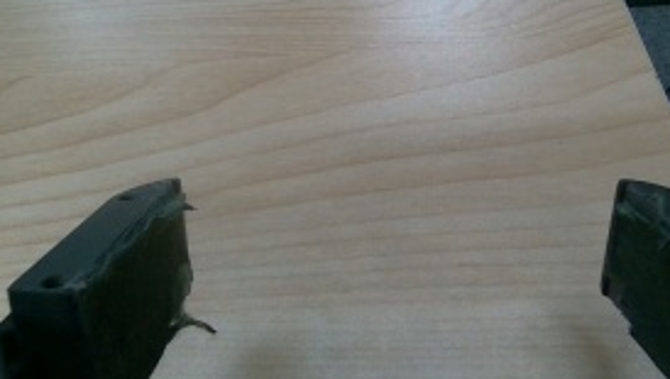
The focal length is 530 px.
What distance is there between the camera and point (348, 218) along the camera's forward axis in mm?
132

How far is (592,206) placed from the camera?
12.4 centimetres

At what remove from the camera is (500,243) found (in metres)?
0.122

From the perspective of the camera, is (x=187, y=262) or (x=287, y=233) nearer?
(x=187, y=262)

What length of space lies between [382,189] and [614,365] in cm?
6.4

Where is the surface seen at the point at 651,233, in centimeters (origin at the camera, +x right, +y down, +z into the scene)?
(4.6, 0.6, 7.6)

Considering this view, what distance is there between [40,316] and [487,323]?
0.275ft

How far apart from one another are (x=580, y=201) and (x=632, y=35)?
64 mm

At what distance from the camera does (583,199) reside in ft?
0.412

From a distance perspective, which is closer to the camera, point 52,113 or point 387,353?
point 387,353

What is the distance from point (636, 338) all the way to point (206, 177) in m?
0.108

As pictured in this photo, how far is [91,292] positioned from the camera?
6.5 centimetres

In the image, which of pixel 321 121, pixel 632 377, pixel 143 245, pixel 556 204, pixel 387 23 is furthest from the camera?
pixel 387 23

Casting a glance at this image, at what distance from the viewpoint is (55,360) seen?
65 millimetres

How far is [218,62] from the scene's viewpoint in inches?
6.83

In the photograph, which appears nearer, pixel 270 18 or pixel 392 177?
pixel 392 177

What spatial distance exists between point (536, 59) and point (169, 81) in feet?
0.373

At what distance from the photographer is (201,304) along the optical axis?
0.125 metres

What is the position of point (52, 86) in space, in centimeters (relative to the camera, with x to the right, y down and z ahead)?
(-9.4, -3.4, 17.8)

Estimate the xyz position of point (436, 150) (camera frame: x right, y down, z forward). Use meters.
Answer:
(0.027, -0.010, 0.140)

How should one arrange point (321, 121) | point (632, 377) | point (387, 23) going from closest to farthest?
point (632, 377)
point (321, 121)
point (387, 23)

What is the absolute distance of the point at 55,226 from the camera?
144 millimetres

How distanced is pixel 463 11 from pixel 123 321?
14.3cm
